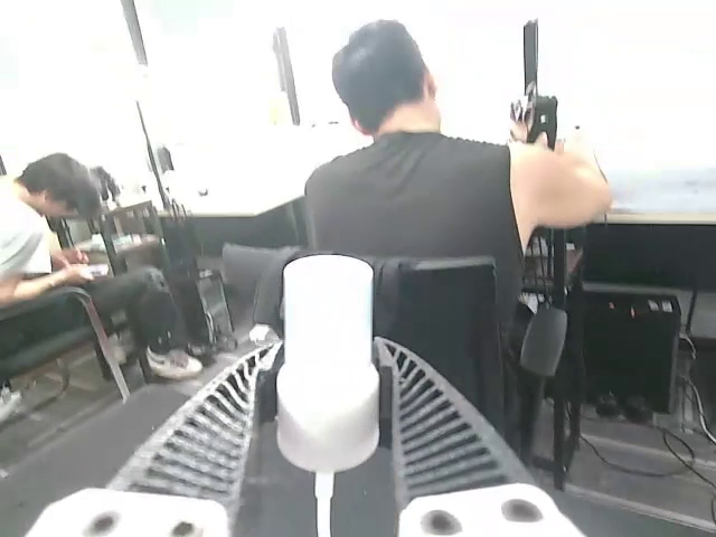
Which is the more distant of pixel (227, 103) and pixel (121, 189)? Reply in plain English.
That's pixel (227, 103).
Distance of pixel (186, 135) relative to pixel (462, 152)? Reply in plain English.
~2.51 m
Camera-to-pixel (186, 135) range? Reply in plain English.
The camera is 2.98 m from pixel (186, 135).
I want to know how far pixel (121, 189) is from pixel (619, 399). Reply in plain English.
It comes to 2.09 m.
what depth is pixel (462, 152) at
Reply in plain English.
It's about 0.81 m away.
